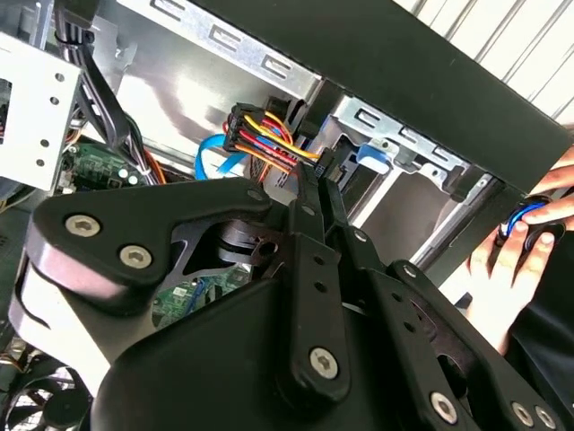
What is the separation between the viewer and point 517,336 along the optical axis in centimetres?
50.5

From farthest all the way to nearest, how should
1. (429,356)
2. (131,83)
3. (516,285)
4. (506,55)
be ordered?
(516,285) → (506,55) → (131,83) → (429,356)

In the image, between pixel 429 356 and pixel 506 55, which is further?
pixel 506 55

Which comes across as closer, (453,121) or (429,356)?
(429,356)

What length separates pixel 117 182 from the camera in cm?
31.5

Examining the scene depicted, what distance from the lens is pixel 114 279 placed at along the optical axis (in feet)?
0.216

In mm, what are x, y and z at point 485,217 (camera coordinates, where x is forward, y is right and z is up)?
(193, 109, -3)

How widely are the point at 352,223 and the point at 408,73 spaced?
0.090 meters

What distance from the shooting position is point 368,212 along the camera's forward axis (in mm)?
205

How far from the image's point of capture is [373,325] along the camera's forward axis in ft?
0.298

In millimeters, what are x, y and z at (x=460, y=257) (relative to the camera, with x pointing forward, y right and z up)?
(207, 102, -26)

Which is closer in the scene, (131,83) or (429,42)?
(429,42)

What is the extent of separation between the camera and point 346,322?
9.0cm

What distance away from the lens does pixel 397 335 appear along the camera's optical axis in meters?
0.081

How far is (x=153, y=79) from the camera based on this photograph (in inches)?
11.62

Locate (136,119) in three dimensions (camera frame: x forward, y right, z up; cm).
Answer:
(31.0, -13.1, 8.1)

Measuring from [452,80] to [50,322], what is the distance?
0.535 feet

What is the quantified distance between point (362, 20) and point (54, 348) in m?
0.141

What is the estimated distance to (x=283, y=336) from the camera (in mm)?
72

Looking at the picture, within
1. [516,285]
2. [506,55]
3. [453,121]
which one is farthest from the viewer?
[516,285]

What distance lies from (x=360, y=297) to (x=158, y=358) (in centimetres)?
6.2

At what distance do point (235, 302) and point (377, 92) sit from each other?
0.362 ft

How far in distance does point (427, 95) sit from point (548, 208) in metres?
0.311
